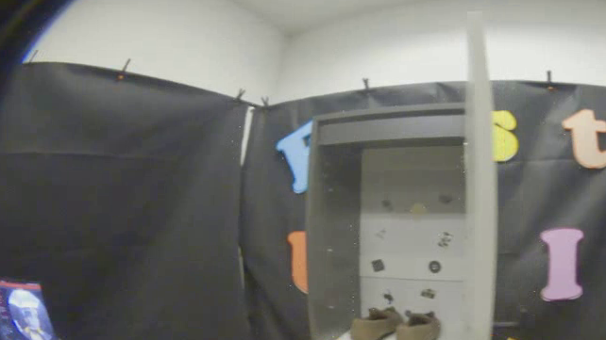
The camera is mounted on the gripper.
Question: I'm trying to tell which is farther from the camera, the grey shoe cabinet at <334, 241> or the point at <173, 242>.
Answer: point at <173, 242>

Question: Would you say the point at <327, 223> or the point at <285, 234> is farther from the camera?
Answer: point at <285, 234>

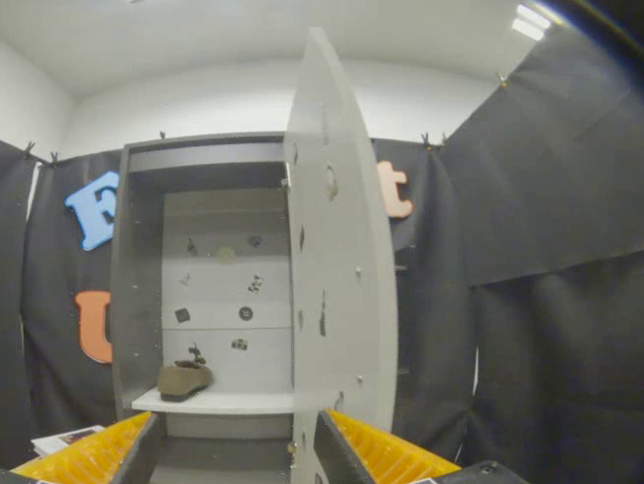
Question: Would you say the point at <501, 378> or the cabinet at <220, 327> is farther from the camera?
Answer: point at <501, 378>

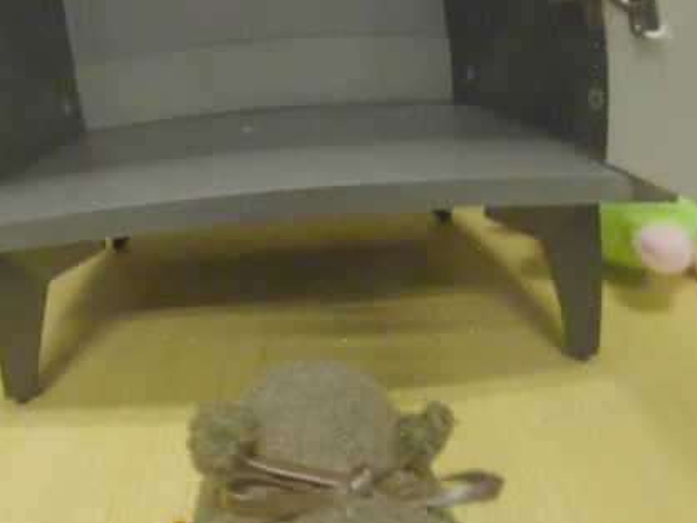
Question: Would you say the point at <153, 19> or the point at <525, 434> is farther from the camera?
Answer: point at <153, 19>

